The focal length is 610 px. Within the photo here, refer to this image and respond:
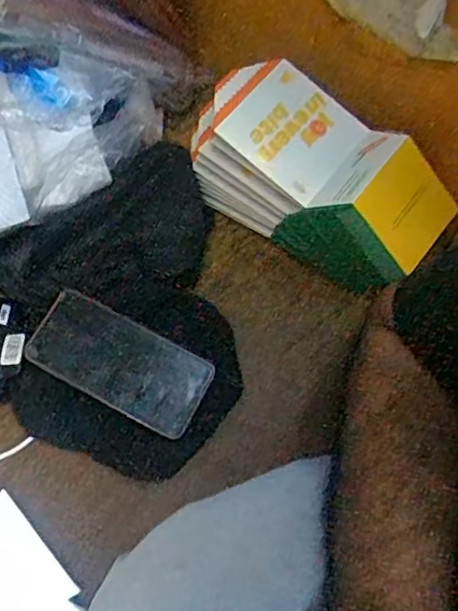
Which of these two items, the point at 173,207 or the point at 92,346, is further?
the point at 173,207

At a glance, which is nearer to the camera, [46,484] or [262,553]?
[262,553]

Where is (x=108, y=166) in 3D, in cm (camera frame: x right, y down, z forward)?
(-11.4, -13.2, 56.2)

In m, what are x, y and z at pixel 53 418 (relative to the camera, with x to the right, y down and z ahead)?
(-0.158, 0.102, 0.539)

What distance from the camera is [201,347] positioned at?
56.3cm

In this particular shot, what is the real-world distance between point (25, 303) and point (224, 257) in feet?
0.679

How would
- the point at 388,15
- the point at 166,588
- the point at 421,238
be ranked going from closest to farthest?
the point at 166,588, the point at 388,15, the point at 421,238

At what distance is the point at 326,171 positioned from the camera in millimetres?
551

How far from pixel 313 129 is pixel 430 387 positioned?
264 millimetres

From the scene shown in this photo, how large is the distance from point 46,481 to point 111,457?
0.200ft

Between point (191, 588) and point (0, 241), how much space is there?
0.340m

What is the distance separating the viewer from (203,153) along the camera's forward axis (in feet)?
1.908

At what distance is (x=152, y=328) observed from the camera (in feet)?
1.837

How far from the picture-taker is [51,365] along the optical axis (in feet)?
1.736

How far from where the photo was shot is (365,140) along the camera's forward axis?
1.843 ft

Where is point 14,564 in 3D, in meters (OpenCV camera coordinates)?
(-0.176, 0.211, 0.491)

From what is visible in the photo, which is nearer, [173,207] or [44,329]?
[44,329]

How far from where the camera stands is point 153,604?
1.246 ft

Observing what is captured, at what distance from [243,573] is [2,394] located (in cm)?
28.0

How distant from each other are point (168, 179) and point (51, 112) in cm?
14.2

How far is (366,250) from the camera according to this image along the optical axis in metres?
0.536

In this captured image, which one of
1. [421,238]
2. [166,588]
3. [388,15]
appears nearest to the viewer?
[166,588]

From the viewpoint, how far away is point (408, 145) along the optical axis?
0.540 m
